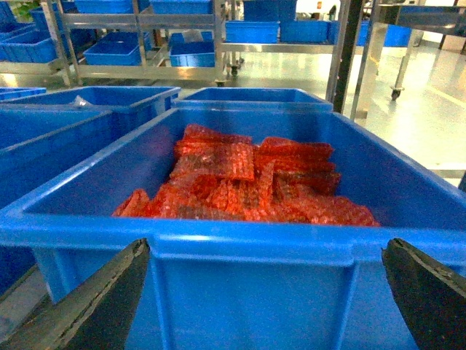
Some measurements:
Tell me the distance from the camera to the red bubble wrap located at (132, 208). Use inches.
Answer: 13.1 in.
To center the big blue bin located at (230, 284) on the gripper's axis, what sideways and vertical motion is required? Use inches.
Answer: 0.6 in left / 3.6 in down.
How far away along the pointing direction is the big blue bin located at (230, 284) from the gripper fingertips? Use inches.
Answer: 2.4 in.
